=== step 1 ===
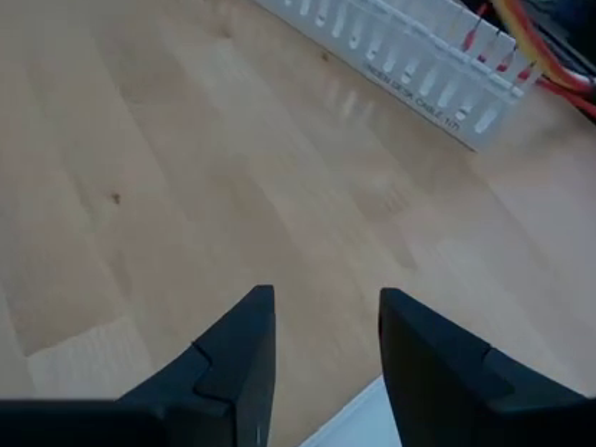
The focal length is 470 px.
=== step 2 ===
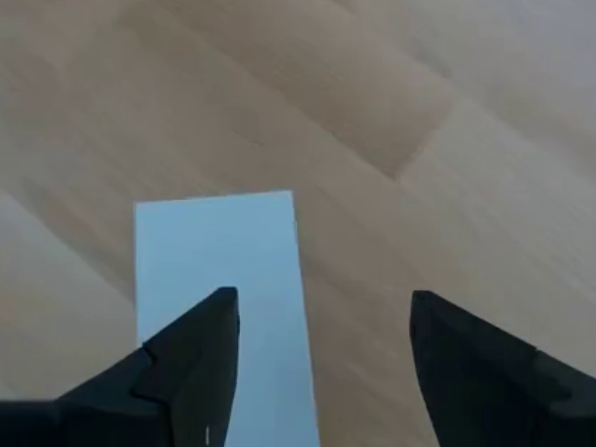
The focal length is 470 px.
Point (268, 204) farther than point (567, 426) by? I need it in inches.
4.1 inches.
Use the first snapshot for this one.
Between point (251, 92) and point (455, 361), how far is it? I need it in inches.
10.2 inches.
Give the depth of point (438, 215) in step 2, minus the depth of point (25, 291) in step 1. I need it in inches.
-1.5 inches.
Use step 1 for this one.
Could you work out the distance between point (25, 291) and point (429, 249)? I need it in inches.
8.0 inches.
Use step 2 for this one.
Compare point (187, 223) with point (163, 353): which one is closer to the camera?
Point (163, 353).
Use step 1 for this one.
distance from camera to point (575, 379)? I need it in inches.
9.3 inches.
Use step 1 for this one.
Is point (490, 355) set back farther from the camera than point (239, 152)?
Nope.
